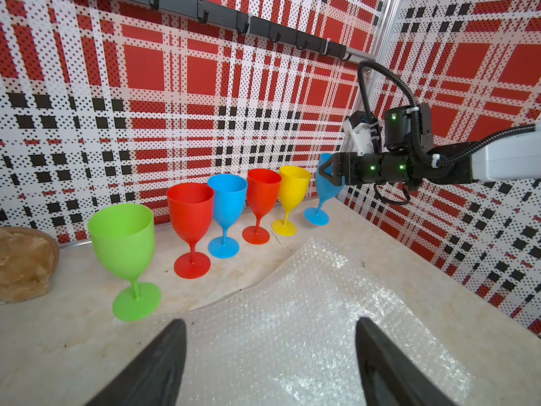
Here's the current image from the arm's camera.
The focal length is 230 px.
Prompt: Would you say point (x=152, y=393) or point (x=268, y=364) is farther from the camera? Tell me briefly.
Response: Point (x=268, y=364).

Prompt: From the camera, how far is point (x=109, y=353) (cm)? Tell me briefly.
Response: Around 33.5 cm.

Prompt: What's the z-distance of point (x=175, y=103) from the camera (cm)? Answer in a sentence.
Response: Point (x=175, y=103) sits about 51.1 cm away.

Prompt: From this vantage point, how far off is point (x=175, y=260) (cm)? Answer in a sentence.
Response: That's 50.3 cm.

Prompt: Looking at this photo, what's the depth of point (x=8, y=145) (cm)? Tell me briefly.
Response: Roughly 39.7 cm from the viewpoint.

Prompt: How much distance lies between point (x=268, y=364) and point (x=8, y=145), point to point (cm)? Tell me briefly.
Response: About 56.6 cm apart.

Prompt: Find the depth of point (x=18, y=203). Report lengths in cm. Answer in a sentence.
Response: That's 44.5 cm.

